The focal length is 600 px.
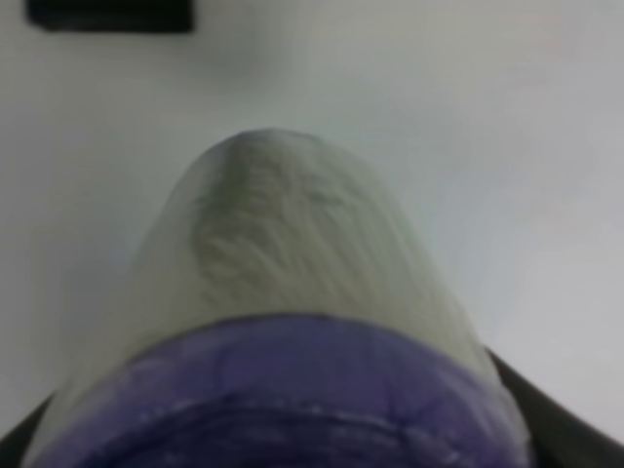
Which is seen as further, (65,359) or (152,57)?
(65,359)

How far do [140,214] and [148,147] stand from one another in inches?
1.37

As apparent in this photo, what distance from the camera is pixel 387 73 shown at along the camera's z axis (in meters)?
0.275

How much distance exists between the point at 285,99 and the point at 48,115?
0.118 m

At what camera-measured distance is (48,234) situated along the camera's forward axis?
318mm

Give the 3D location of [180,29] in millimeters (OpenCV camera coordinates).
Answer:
(-62, -99, 275)

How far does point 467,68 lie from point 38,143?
8.33 inches

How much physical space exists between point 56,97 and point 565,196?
0.249 metres

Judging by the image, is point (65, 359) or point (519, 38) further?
point (65, 359)

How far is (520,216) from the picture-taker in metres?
0.288

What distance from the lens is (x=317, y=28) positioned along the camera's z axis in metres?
0.272

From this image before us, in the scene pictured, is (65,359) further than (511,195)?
Yes

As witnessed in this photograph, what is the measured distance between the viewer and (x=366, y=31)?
27.0cm

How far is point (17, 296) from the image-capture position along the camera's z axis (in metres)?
0.331

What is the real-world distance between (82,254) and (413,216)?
0.573 ft

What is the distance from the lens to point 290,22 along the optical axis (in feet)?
0.893

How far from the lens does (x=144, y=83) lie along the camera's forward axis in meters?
0.288

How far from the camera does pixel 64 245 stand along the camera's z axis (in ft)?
1.044

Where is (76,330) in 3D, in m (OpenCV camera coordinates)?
(-0.133, 0.046, 0.333)

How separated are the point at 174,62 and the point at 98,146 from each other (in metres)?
0.058

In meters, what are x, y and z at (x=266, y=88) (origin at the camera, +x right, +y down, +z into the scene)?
(-0.024, -0.075, 0.282)
